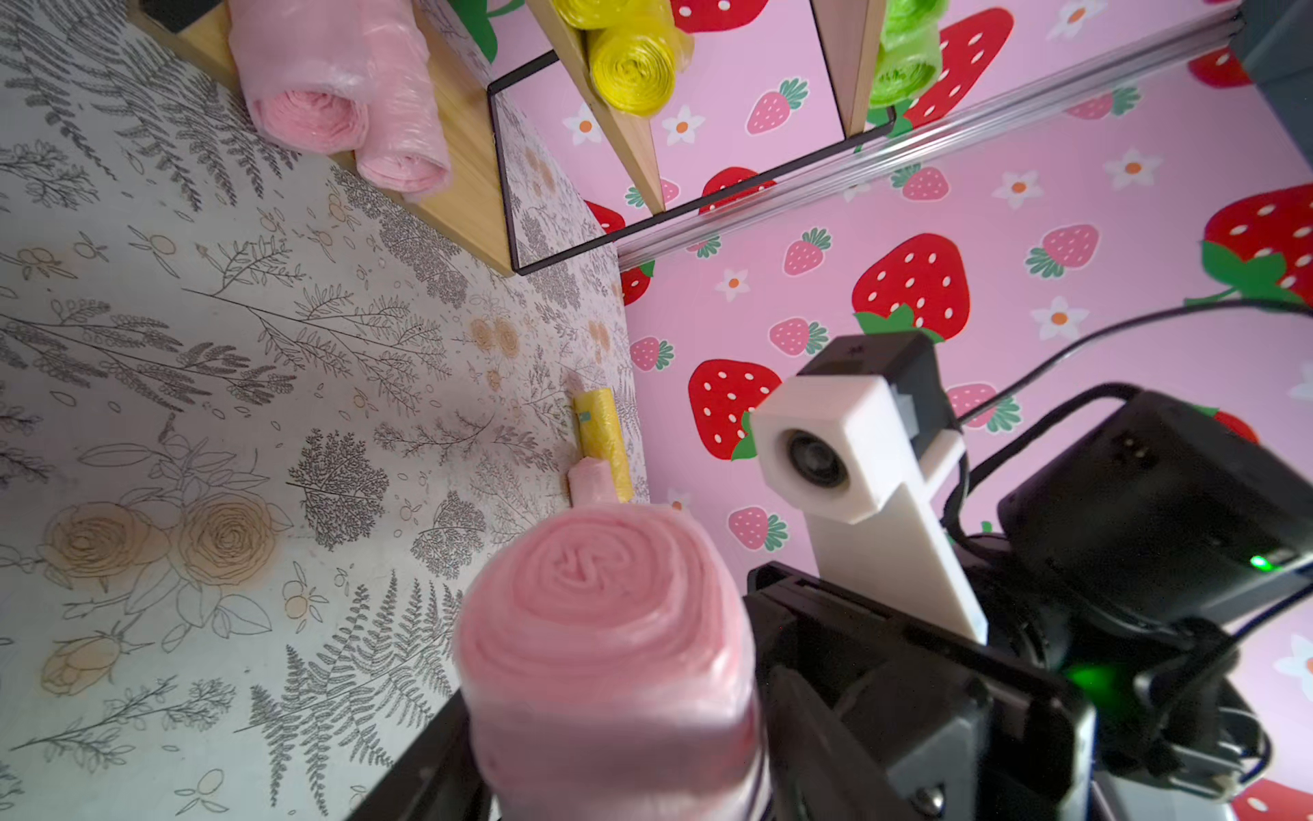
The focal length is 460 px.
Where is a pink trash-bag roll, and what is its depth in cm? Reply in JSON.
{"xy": [604, 634], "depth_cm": 7.0}
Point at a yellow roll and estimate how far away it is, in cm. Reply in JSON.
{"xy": [595, 406], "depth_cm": 54.7}
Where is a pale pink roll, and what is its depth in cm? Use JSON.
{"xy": [403, 161], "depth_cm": 29.4}
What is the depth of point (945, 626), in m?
0.12
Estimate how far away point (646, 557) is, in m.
0.08
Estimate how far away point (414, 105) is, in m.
0.29
